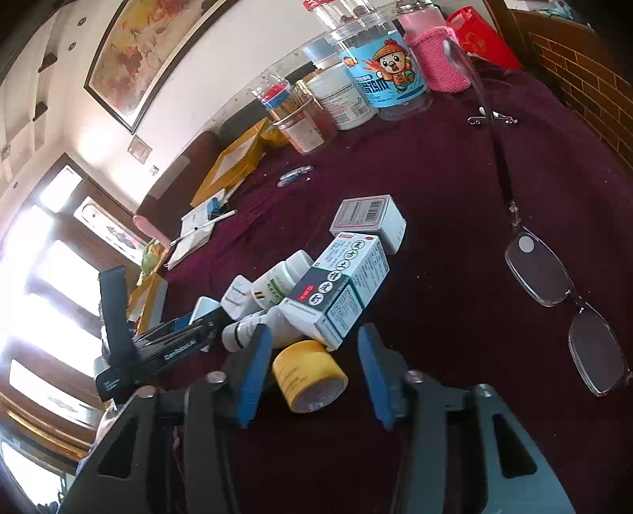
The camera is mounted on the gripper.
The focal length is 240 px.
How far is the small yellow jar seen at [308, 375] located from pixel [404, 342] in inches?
2.5 inches
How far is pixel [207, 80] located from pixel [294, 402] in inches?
81.7 inches
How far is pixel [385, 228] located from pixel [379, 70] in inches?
9.5 inches
